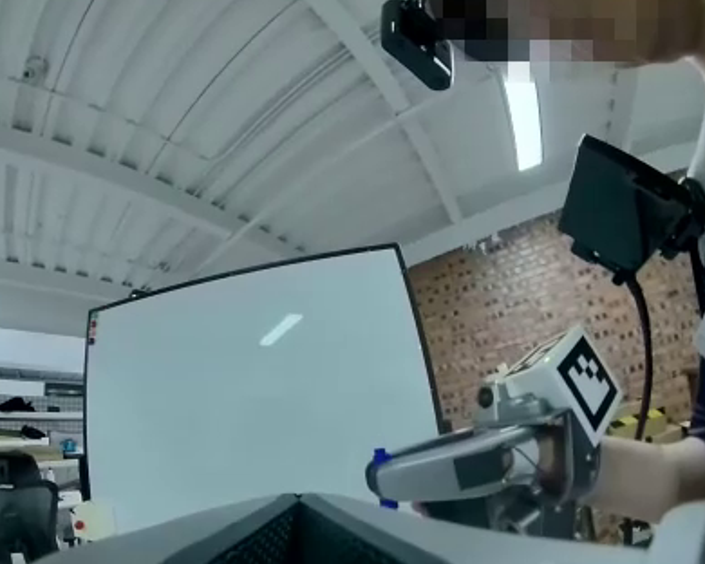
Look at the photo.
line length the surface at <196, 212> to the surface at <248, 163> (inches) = 19.6
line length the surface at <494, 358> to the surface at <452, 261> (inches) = 35.5
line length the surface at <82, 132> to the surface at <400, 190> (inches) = 87.7
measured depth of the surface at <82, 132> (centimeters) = 107.0
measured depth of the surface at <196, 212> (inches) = 69.1
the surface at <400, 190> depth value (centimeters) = 232.2
